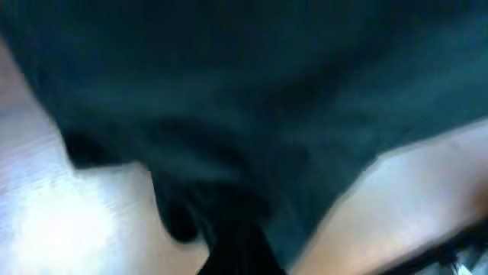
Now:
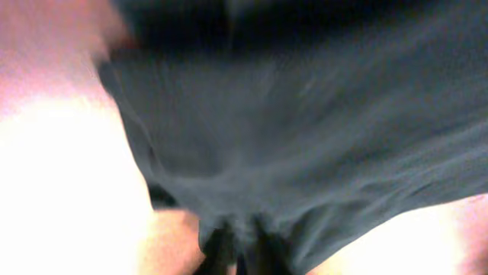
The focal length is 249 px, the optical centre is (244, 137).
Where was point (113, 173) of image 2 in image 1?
[54, 211]
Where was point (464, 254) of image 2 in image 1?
[453, 200]
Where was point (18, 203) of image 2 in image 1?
out of view
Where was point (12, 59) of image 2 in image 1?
out of view
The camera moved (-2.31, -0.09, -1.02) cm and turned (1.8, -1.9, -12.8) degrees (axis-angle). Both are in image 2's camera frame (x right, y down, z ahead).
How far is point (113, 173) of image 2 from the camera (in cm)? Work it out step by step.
Same point in image 1: (54, 211)
Lens distortion: small
Without the rotation = (54, 211) rotated by (-1.8, 1.9, 12.8) degrees = (53, 175)
Parallax in x = 53 - 113 = -60 px
Pixels from centre = 53 - 244 = -191 px
Depth = (focal length · move right - pixels from centre · move ahead) / parallax = (249 · (-2.31) - (-191) · (-1.02)) / (-60) = (-575.19 - 194.82) / (-60) = -770.01 / (-60) = 12.8 cm
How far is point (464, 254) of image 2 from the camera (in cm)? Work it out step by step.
Same point in image 1: (453, 200)
Lens distortion: small
Without the rotation = (453, 200) rotated by (-1.8, 1.9, 12.8) degrees = (449, 258)
Parallax in x = 449 - 464 = -15 px
Pixels from centre = 449 - 244 = 205 px
Depth = (focal length · move right - pixels from centre · move ahead) / parallax = (249 · (-2.31) - 205 · (-1.02)) / (-15) = (-575.19 - (-209.1)) / (-15) = -366.09 / (-15) = 24.4 cm
